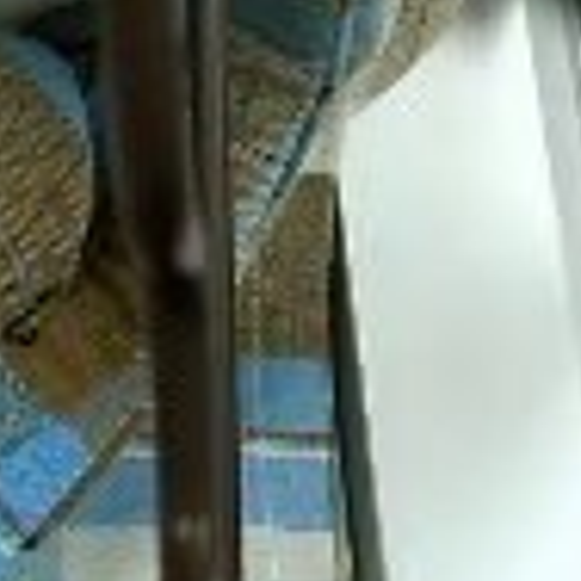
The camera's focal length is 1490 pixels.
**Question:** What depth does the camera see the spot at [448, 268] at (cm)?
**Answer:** 35.3 centimetres.

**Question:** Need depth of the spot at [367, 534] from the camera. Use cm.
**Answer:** 32.6 centimetres.

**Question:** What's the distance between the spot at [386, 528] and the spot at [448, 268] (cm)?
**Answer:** 6.5 centimetres.

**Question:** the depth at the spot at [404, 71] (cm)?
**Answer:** 35.0 centimetres.

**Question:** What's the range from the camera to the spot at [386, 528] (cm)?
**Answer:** 32.5 centimetres.

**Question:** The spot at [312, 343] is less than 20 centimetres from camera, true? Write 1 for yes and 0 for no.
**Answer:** 0

